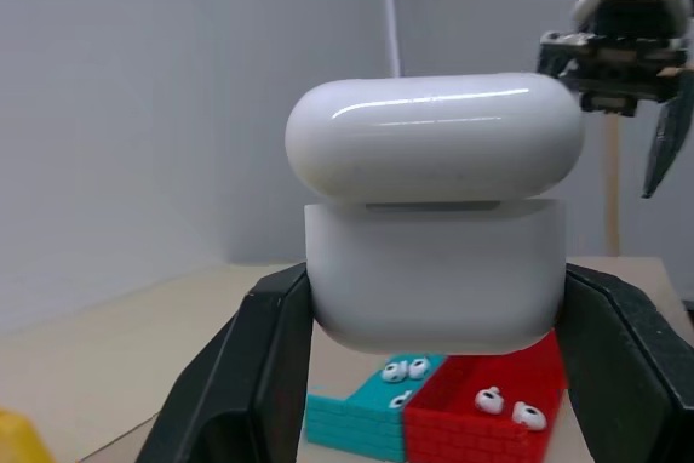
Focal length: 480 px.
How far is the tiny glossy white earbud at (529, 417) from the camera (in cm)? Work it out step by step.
Physical size ≈ 2.1 cm
Edges: (513, 409), (546, 425)
Size in pixels = √((546 − 513)² + (425 − 409)²) = 37 px
Depth = focal length × physical size ÷ size in pixels = 480 × 2.1 ÷ 37 = 27.2 cm
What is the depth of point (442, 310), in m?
0.087
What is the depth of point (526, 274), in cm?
8.5
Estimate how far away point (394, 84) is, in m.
0.078
